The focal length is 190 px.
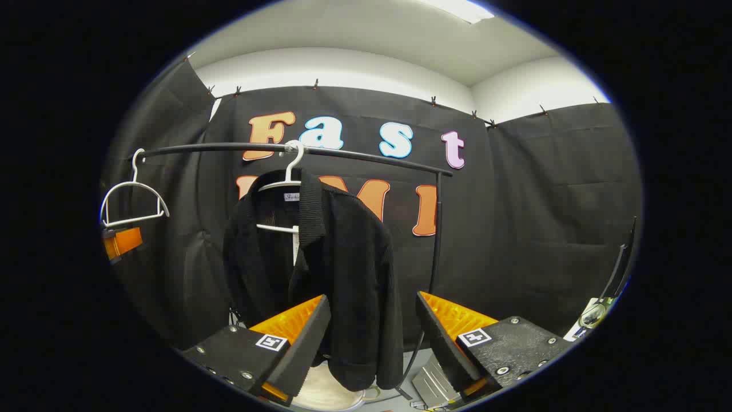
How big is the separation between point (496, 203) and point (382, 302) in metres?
1.35

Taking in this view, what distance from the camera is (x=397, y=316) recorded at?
274 mm

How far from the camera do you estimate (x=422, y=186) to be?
3.396 ft

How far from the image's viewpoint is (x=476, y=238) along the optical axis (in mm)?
1105

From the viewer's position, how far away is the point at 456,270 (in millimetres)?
1061

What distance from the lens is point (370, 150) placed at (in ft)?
3.18

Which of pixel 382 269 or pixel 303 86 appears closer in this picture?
pixel 382 269

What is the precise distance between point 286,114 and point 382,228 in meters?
1.03

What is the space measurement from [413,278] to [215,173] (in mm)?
1381

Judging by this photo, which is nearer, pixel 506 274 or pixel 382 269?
pixel 382 269

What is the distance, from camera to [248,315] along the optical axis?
0.32 meters

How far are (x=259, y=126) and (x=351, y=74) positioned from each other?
123.6 centimetres

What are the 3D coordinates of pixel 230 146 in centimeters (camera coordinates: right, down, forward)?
(-28.9, -15.0, 27.6)

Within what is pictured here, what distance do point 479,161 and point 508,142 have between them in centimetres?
41.3

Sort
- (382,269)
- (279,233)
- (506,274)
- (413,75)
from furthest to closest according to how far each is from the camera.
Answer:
(413,75), (506,274), (279,233), (382,269)

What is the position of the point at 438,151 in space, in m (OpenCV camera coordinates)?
(0.458, -0.428, 1.055)

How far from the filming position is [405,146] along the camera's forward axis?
1011 mm

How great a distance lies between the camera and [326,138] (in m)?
0.92

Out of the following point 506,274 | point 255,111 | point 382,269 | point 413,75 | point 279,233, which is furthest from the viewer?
point 413,75

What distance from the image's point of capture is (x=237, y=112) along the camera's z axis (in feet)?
2.48

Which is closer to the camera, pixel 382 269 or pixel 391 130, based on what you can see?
pixel 382 269

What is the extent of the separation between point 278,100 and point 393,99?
0.77 m

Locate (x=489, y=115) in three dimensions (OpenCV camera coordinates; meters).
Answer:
(1.620, -1.434, 1.693)
